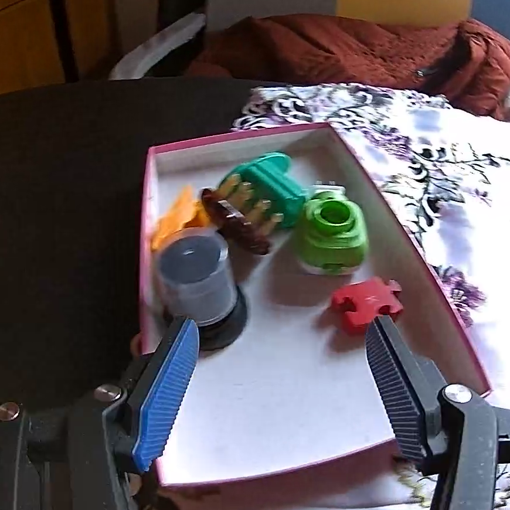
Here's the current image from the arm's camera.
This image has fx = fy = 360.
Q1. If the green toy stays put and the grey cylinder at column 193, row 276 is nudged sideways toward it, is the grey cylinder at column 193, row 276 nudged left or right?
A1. right

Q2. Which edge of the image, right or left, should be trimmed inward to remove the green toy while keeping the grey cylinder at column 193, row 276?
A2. right

